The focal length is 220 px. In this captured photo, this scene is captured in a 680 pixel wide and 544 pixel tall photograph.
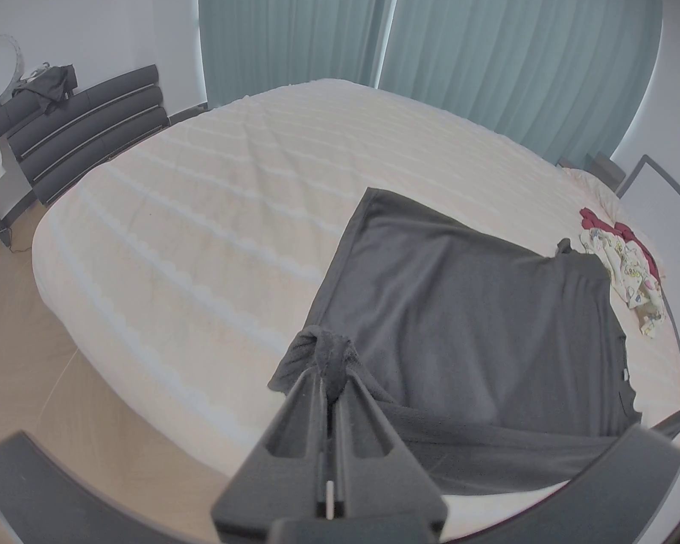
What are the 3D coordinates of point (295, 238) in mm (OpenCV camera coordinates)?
(-53, -39, 258)

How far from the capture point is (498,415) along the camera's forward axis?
158 millimetres

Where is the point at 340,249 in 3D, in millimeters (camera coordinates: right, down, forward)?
(0, -26, 256)

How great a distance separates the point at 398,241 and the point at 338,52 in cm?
161.6

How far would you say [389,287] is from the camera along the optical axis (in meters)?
0.23

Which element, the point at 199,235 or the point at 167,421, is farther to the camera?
the point at 199,235

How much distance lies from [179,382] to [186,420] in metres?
0.03

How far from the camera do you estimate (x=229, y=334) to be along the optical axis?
181mm

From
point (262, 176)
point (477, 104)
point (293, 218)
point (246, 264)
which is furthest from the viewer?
point (477, 104)

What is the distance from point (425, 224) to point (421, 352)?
18.0cm

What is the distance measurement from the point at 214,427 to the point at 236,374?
4.7 cm

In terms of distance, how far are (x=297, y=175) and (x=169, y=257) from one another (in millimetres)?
227

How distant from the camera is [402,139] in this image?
1.678 ft

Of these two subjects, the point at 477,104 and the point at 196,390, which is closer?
the point at 196,390

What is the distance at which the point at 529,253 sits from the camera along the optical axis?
0.998 feet

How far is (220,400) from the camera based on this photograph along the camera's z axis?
149 mm

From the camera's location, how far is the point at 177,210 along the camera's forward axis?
0.25 metres

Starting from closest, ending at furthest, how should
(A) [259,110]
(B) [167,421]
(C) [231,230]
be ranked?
(B) [167,421] < (C) [231,230] < (A) [259,110]

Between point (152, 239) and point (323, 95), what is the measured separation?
837 mm

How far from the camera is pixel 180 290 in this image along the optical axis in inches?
7.61

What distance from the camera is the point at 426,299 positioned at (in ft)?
0.75

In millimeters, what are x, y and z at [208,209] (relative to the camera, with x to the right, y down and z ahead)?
(-178, -83, 263)
